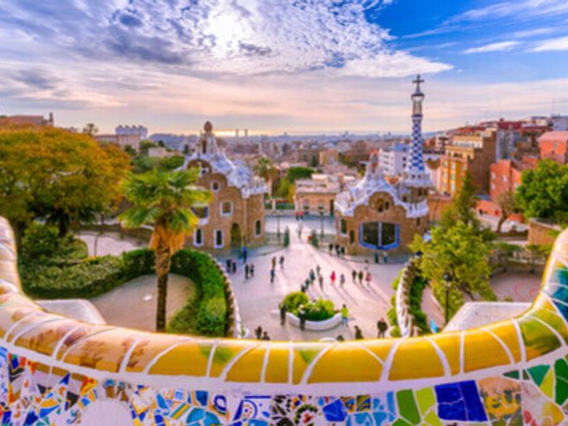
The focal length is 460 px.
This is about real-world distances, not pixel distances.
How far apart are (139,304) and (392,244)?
15026mm

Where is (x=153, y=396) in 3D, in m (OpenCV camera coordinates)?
(-0.92, 1.30, 3.23)

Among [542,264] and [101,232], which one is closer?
[542,264]

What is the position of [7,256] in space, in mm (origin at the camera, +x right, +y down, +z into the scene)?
(-2985, 468, 4909)

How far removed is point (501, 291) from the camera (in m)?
19.8

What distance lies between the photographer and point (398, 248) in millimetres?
26234

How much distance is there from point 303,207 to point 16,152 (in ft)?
82.5

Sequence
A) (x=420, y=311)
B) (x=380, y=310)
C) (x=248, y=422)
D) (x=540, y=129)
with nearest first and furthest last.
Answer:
(x=248, y=422) < (x=420, y=311) < (x=380, y=310) < (x=540, y=129)

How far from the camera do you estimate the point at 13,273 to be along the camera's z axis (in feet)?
15.4

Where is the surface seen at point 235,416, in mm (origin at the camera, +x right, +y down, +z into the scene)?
(-333, 1397, 3145)

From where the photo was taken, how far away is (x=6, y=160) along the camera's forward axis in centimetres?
1988

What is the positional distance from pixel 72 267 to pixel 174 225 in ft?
28.2

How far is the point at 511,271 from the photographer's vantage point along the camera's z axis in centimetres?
2237

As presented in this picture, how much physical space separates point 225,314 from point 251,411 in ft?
36.8

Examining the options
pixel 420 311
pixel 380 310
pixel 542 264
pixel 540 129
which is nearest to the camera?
pixel 420 311

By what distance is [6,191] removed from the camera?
805 inches

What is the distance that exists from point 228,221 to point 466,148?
3367 cm

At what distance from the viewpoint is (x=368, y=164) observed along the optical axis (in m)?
26.6

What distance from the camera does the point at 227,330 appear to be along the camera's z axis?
13802mm

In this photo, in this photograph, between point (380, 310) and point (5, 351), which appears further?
point (380, 310)

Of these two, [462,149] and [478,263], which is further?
[462,149]

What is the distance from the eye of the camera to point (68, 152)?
21.6 meters

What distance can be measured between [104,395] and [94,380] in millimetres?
131
